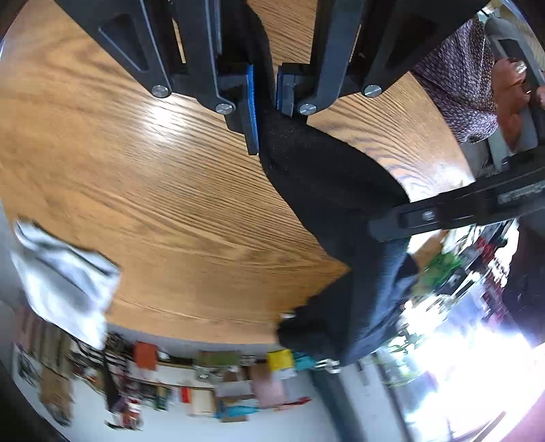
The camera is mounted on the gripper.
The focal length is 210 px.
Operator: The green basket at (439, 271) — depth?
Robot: approximately 43.2 centimetres
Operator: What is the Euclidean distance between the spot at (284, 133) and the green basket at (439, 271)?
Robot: approximately 61.7 centimetres
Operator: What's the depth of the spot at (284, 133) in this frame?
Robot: approximately 9.9 centimetres
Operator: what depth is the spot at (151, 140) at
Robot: approximately 17.1 centimetres
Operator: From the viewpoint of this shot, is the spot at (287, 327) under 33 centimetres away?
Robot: no
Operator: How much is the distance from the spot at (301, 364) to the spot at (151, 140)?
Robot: approximately 274.9 centimetres
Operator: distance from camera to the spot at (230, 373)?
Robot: approximately 165.0 centimetres
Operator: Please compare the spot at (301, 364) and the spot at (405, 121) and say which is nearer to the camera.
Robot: the spot at (405, 121)
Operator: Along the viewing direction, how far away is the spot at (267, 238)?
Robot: approximately 27.6 centimetres
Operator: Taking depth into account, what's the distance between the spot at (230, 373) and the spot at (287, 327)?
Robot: approximately 194.2 centimetres
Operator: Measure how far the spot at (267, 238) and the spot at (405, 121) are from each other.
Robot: approximately 24.0 centimetres
